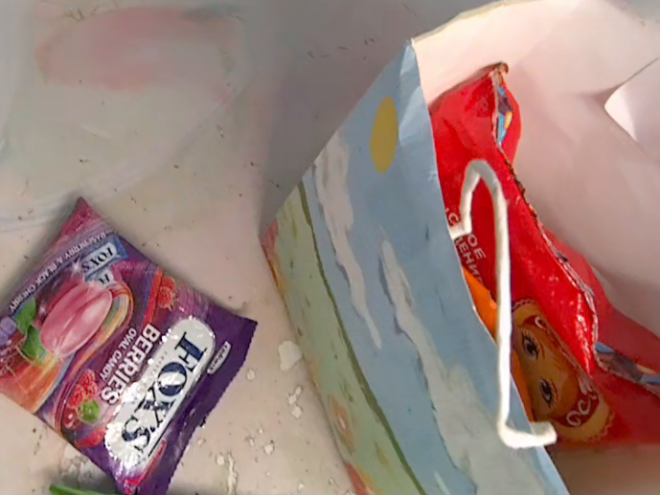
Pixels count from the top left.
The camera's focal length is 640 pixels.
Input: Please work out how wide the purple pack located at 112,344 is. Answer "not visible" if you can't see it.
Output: 6.1 inches
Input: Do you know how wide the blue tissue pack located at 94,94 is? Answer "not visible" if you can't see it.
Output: not visible
